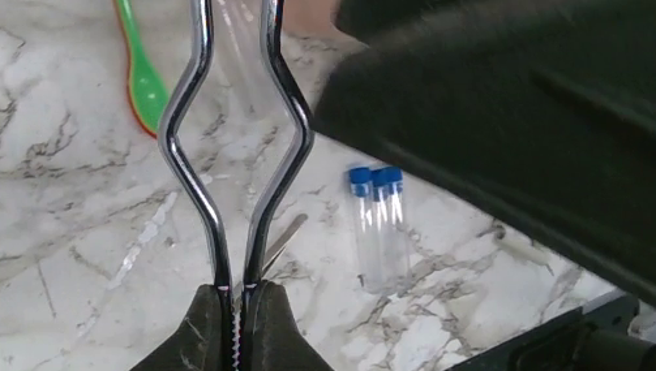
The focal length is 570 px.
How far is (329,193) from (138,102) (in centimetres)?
13.1

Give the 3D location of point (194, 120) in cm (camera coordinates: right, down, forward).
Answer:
(-7.0, -3.4, 29.1)

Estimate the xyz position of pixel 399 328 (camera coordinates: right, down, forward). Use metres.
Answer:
(0.050, 0.101, 0.398)

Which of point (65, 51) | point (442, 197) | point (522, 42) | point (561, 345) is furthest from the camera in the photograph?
point (561, 345)

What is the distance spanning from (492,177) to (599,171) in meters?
0.016

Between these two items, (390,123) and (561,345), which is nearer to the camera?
(390,123)

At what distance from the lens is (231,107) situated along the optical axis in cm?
30.3

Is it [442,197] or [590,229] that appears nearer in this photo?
[590,229]

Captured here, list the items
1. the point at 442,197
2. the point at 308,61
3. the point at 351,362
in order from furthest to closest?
the point at 442,197, the point at 351,362, the point at 308,61

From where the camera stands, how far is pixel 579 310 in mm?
543

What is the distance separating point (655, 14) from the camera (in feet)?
0.270

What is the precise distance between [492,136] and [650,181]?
0.081 ft

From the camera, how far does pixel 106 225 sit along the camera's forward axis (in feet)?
0.875

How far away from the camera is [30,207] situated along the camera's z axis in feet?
0.803

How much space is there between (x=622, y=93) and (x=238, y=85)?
0.240m

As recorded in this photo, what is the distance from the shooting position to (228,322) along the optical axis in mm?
112

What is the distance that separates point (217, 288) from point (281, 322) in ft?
0.087

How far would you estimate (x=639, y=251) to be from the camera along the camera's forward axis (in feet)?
0.309

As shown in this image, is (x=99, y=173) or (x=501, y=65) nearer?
(x=501, y=65)

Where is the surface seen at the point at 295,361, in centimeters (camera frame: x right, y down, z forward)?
(-0.5, 2.8, 8.9)

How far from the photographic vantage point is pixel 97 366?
269mm

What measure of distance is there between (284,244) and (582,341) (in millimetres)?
335

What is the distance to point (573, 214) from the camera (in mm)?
95
